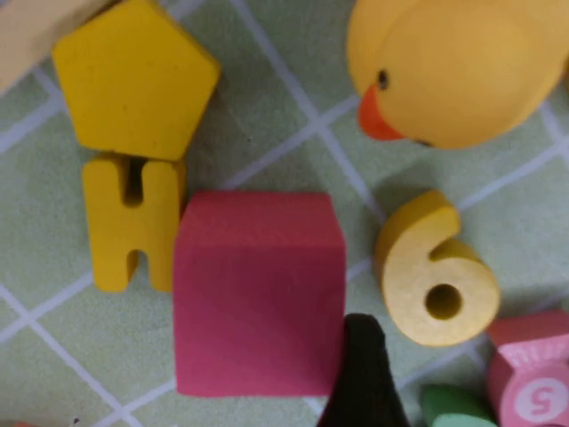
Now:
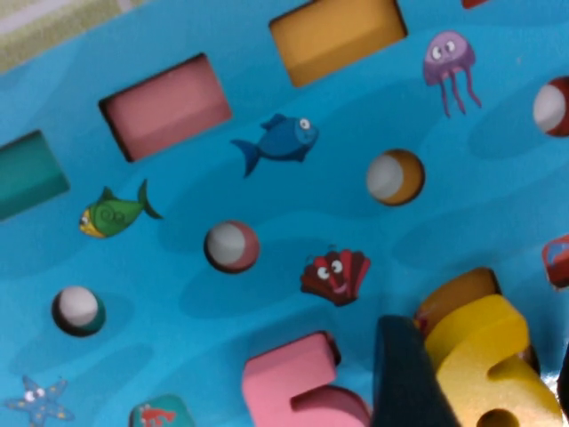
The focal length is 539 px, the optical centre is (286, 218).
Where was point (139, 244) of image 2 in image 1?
out of view
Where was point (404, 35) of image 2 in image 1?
out of view
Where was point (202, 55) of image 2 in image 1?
out of view
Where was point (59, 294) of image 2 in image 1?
out of view
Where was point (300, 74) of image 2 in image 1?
out of view
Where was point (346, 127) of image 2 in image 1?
out of view
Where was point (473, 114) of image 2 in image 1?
out of view
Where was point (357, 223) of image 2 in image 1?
out of view
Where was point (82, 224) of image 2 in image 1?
out of view
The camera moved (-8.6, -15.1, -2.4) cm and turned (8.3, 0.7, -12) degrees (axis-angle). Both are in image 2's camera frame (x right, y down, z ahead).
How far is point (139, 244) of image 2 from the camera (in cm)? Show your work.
Same point in image 1: out of view, so can't triangulate
Estimated depth: about 12.1 cm
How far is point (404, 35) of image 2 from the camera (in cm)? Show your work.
Same point in image 1: out of view, so can't triangulate
Estimated depth: about 11.3 cm
